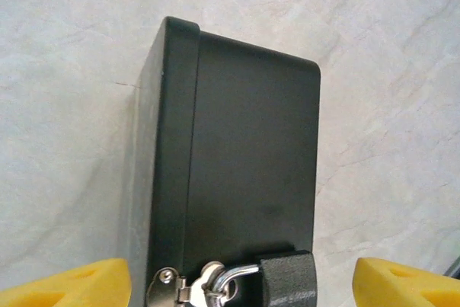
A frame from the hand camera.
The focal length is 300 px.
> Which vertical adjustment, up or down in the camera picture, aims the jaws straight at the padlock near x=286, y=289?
Down
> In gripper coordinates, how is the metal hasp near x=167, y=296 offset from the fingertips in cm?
3.0 cm left, 3.2 cm down and 1.8 cm forward
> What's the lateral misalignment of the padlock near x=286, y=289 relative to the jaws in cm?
2.0 cm right
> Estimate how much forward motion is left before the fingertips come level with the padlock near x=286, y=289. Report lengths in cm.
2.6 cm
